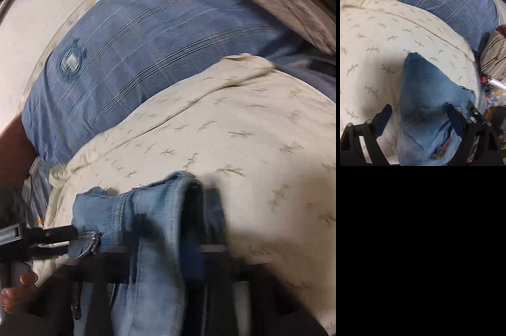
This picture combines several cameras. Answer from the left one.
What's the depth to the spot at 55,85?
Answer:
It's about 41.8 cm away.
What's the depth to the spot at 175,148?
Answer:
It's about 21.3 cm away.
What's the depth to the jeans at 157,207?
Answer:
It's about 12.3 cm away.
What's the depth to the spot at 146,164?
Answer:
It's about 23.0 cm away.
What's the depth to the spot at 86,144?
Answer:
It's about 49.5 cm away.
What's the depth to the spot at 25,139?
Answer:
It's about 62.8 cm away.
